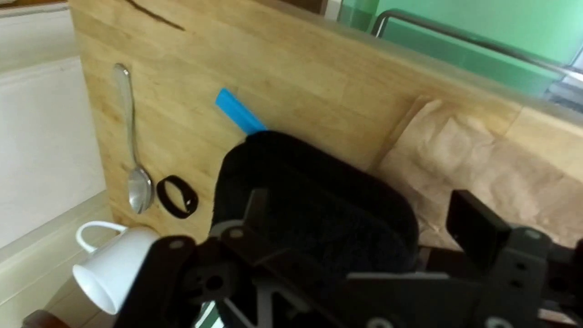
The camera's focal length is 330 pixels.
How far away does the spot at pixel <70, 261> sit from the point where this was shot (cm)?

It's 82.2 cm away.

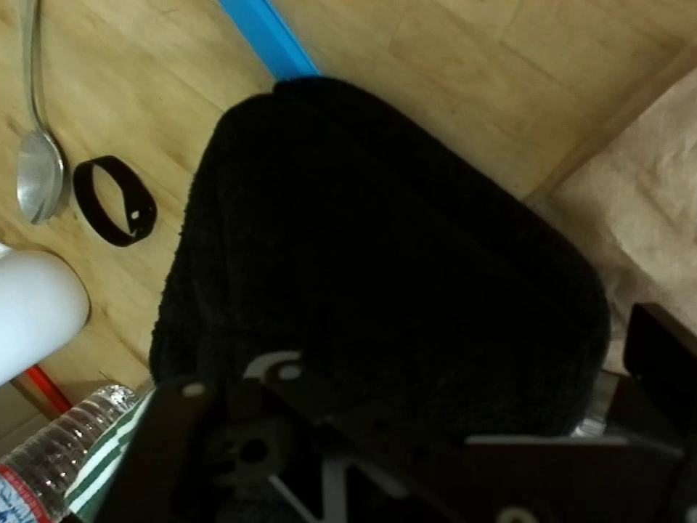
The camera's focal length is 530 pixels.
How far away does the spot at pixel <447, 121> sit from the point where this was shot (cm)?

It's 19.1 cm away.

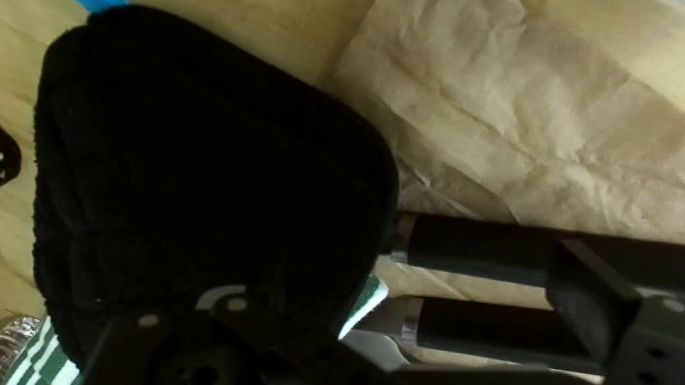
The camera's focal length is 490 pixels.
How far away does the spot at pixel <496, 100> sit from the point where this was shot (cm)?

It's 19.0 cm away.

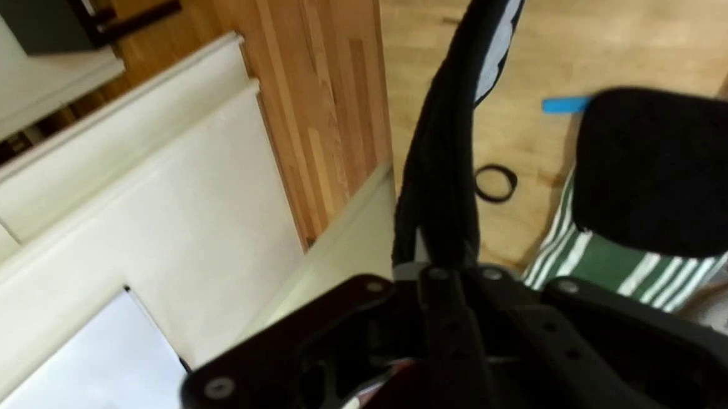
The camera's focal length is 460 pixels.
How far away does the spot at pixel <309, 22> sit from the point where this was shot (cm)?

It's 171.6 cm away.

